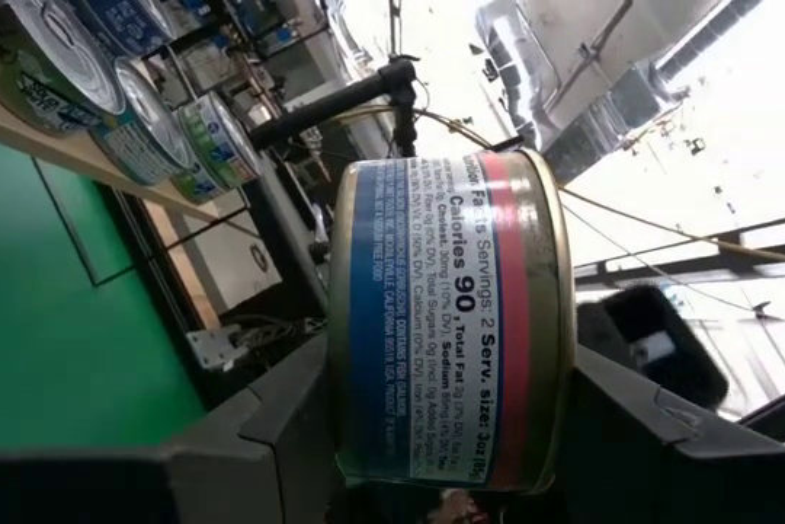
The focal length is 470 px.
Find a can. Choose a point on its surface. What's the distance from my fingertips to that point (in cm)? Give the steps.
Where the fingertips would meet: at (440, 349), depth ≈ 11.0 cm
Can: at (447, 323), depth ≈ 8.2 cm
Ahead = object depth - fingertip depth = 8.2 - 11.0 = -2.8 cm
Right of the fingertips ≈ -0.1 cm
Down from the fingertips ≈ -0.9 cm
Straight-line distance = sqrt(ahead^2 + right^2 + down^2) = sqrt((-2.8)^2 + (-0.1)^2 + (-0.9)^2) = 2.9 cm
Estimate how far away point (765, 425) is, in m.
0.582
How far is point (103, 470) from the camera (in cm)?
3.5
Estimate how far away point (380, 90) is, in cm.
105.7
